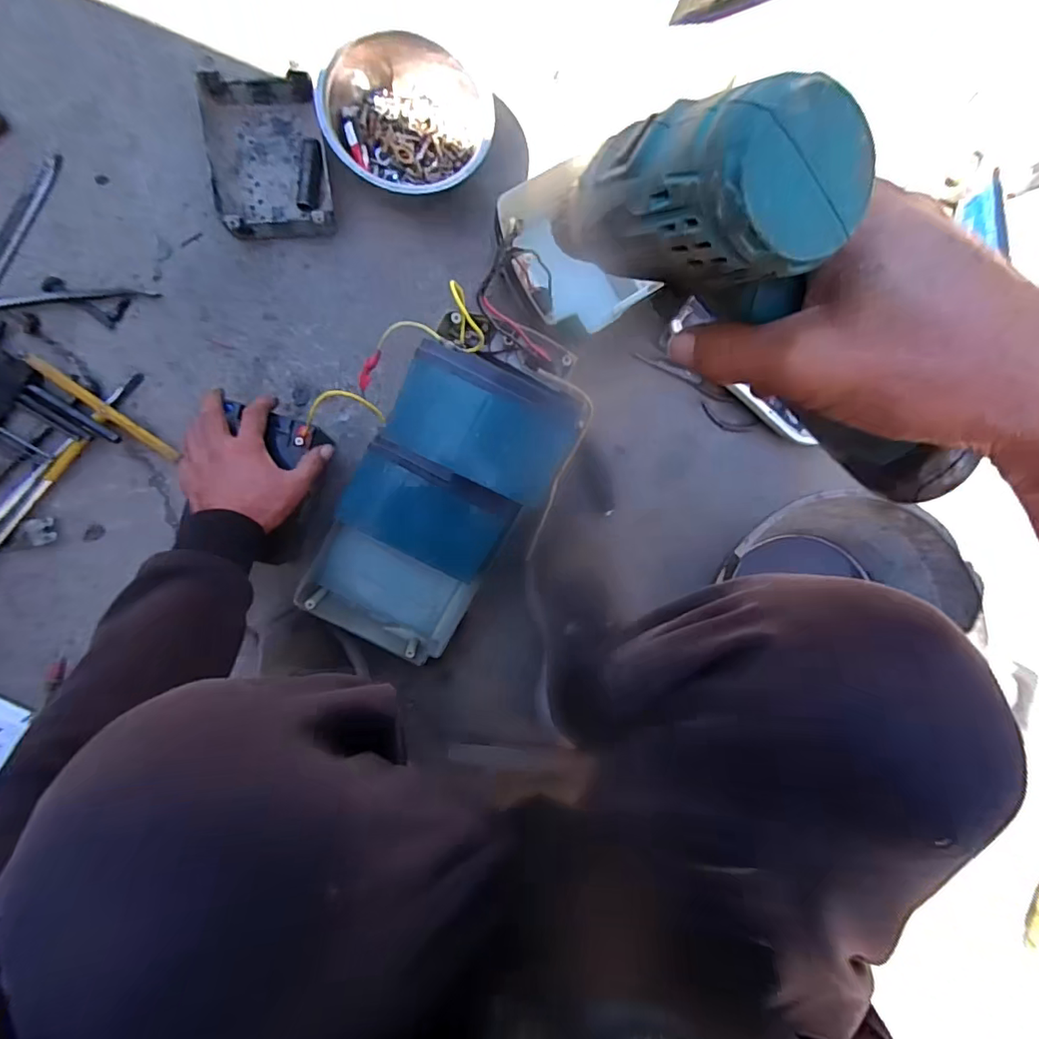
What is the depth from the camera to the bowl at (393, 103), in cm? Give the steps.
Edge pixels: (314, 109), (494, 109)
Physical size across the view ≈ 20.6 cm
Apparent size = 494 − 314 = 180 px
Focal length ≈ 520 px
Depth = focal length × physical size / apparent size = 520 × 20.6 / 180 = 59.5 cm
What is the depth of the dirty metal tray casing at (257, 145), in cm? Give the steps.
Edge pixels: (254, 79), (279, 238)
Physical size across the view ≈ 18.2 cm
Apparent size = √((279 − 254)² + (238 − 79)²) = 161 px
Depth = focal length × physical size / apparent size = 520 × 18.2 / 161 = 58.8 cm
